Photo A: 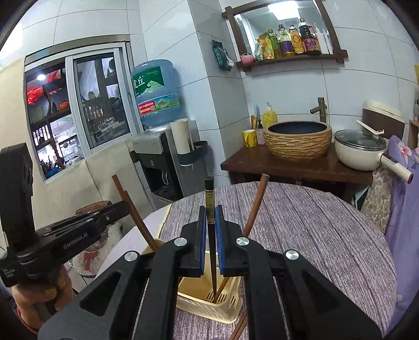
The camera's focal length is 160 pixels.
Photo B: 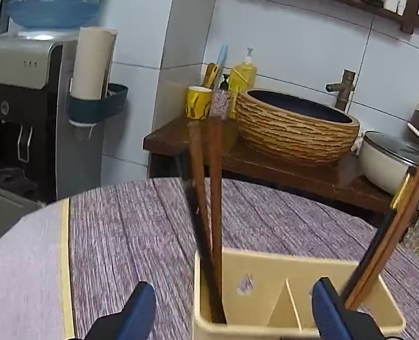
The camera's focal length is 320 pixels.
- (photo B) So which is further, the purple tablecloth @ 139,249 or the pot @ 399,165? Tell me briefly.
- Probably the pot.
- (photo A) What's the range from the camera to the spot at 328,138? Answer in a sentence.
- I'd say 58.6 cm.
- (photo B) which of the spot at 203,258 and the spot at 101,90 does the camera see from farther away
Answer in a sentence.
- My answer is the spot at 101,90.
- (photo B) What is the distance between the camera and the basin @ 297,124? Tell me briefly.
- 78.1 cm.
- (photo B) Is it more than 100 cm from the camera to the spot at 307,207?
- No
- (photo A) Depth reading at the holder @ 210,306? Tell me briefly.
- About 12.9 cm.
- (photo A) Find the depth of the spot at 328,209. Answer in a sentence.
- The spot at 328,209 sits about 36.9 cm away.
